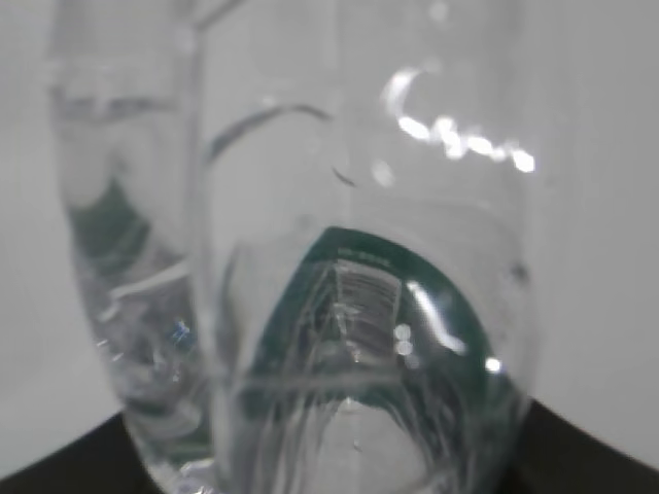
Prompt: Let me know the depth of the spot at pixel (x=69, y=182). In cm, please. No need to be exact.
Response: Roughly 22 centimeters.

Prompt: How much distance separates the camera from the spot at pixel (x=34, y=27) in cm? No need to be exact.
Response: Roughly 20 centimeters.

Prompt: Can you tell how far the spot at pixel (x=60, y=385) is from the camera in cm? No need to be exact.
Response: Roughly 23 centimeters.

Prompt: I wonder if the spot at pixel (x=33, y=59) is further away from the camera than the spot at pixel (x=521, y=422). Write 1 for yes and 0 for no.
Response: 1

Prompt: Give the depth of the spot at pixel (x=28, y=257) relative to the camera. In cm, please. No need to be exact.
Response: Roughly 21 centimeters.

Prompt: Estimate the distance between the camera and the spot at pixel (x=58, y=137). In cm, please. No need to be exact.
Response: Roughly 22 centimeters.

